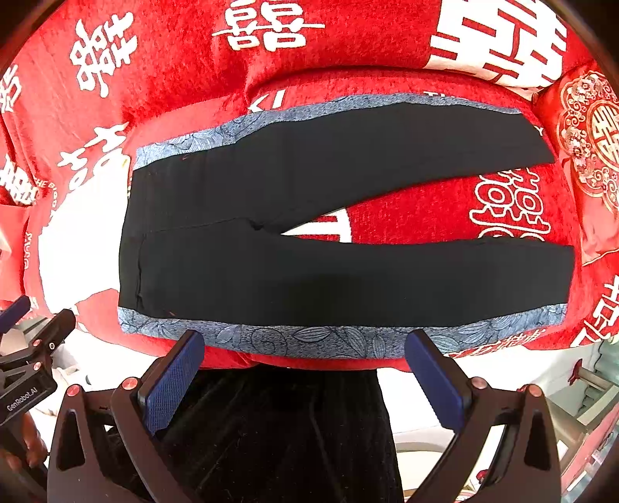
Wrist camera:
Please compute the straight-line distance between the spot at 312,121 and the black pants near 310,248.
Looks like 194 mm.
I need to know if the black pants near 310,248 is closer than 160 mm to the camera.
No.
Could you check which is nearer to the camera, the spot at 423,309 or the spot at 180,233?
Should be the spot at 423,309.
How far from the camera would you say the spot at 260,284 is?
Depth: 298 mm.
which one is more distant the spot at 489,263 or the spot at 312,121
The spot at 312,121 is the farther one.
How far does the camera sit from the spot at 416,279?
Close to 264 mm.
